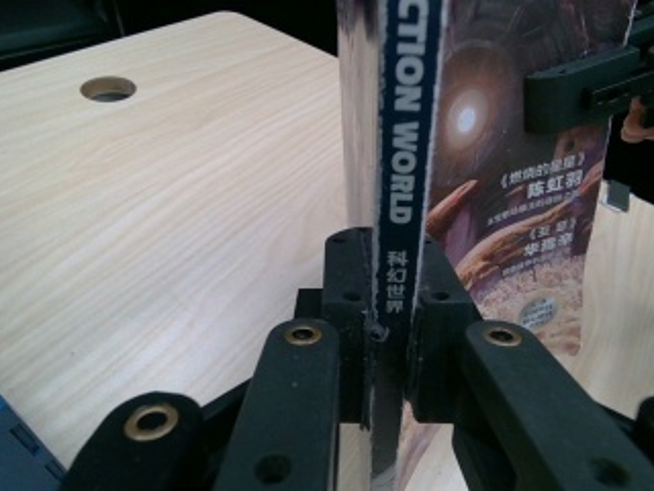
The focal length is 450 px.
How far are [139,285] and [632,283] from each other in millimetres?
371

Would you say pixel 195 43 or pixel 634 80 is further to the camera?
pixel 195 43

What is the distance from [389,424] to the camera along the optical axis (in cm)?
8.8

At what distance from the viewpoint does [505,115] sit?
16.9 cm

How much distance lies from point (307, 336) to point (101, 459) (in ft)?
0.11

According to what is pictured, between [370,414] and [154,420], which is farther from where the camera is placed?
[370,414]

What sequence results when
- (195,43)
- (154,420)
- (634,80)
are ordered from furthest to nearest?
(195,43) > (634,80) > (154,420)

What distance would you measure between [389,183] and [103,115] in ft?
1.37

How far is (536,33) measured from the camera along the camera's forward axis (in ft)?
0.52

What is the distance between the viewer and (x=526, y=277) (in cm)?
21.4

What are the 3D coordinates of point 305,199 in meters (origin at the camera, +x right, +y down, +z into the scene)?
(-0.017, -0.038, 0.365)

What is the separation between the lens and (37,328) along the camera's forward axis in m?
0.26

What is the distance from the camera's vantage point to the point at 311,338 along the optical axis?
73 mm

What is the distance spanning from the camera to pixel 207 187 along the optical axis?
0.36 metres

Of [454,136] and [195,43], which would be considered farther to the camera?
[195,43]

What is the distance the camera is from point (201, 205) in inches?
13.52

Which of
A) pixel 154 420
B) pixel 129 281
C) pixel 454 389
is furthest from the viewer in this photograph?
pixel 129 281

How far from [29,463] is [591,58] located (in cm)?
25.7

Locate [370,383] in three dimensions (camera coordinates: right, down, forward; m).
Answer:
(0.008, 0.026, 0.082)

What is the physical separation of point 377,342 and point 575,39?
0.502 ft

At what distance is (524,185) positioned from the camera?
18.6cm

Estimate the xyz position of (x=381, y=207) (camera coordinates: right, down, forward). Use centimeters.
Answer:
(0.8, -0.6, 6.5)

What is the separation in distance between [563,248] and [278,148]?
10.52 inches
